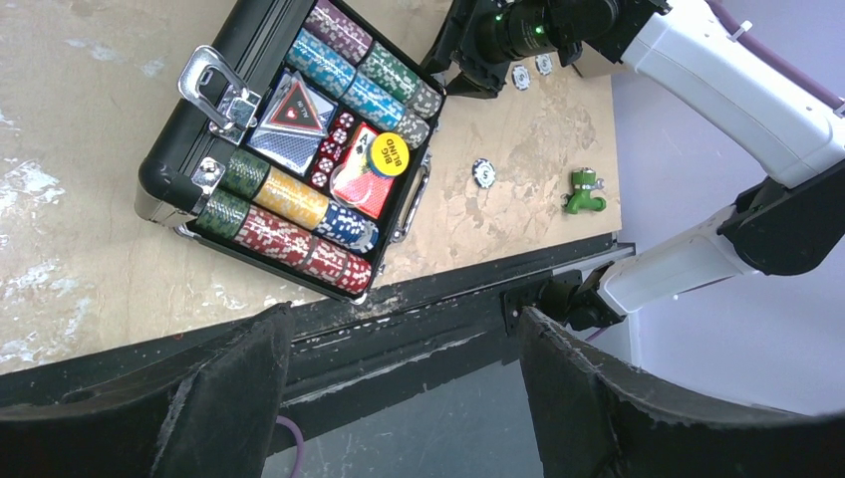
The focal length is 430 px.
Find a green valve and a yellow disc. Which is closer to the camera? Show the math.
Green valve: pixel (588, 183), depth ≈ 74.9 cm
Yellow disc: pixel (389, 158), depth ≈ 49.5 cm
Depths: 49.5 < 74.9
Closer: yellow disc
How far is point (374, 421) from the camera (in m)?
0.521
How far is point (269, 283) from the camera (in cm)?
45.3
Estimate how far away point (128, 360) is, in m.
0.383
